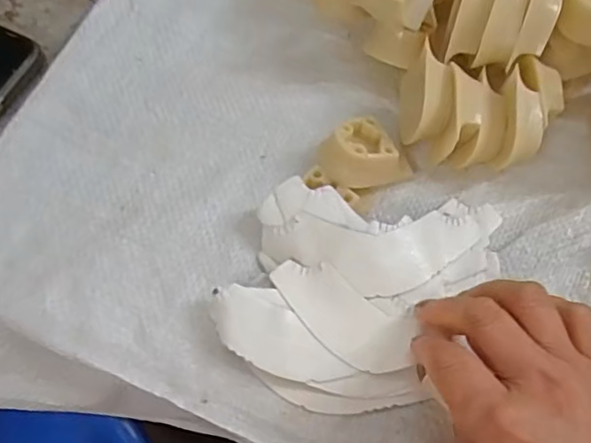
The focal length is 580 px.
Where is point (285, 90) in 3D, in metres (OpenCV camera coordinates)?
(-0.004, -0.074, 0.350)

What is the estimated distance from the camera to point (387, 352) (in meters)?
0.267

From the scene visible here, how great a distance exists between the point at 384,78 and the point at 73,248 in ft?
0.635

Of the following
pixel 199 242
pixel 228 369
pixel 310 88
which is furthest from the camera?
pixel 310 88

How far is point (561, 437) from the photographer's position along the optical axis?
0.193 meters

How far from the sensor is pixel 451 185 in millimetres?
317

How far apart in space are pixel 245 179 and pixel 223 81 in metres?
0.064

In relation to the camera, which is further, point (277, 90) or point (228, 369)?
point (277, 90)

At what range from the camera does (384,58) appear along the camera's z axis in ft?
1.098

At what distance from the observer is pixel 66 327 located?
0.960 ft

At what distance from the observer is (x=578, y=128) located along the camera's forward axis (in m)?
0.328

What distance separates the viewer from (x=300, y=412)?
268mm

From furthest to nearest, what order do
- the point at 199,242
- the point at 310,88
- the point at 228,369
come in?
the point at 310,88
the point at 199,242
the point at 228,369

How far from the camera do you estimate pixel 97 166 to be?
1.096 feet

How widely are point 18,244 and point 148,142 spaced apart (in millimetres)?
85

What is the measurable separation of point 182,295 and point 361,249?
9.4 cm

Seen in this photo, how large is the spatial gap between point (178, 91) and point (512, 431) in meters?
0.258

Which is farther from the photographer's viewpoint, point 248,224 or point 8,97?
point 8,97

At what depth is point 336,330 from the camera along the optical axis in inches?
10.77

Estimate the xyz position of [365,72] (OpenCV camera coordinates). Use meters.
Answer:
(0.043, -0.086, 0.349)

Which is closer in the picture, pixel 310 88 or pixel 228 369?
pixel 228 369

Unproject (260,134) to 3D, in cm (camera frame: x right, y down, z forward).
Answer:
(-1.8, -4.7, 34.0)

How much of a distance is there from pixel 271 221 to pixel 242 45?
5.01 inches
